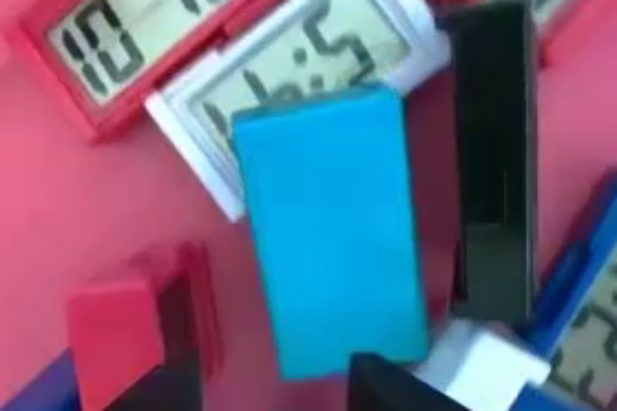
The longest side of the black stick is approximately 0.061 m.
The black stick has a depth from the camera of 0.136 m.
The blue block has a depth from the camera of 0.147 m.
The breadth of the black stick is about 0.014 m.
